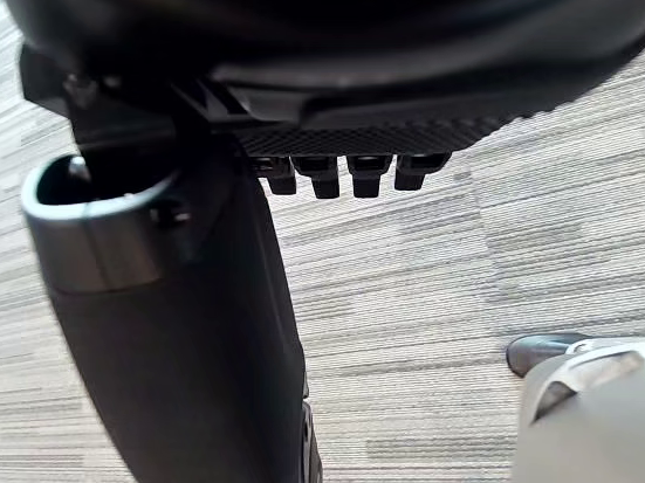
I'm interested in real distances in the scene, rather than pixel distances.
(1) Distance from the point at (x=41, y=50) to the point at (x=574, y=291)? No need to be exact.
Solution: Just about 60cm.
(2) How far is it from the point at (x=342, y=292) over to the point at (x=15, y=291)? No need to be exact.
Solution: I'd say 83cm.
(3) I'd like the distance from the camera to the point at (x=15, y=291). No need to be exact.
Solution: It's roughly 86cm from the lens.
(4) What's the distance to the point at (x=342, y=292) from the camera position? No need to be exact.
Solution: I'd estimate 60cm.
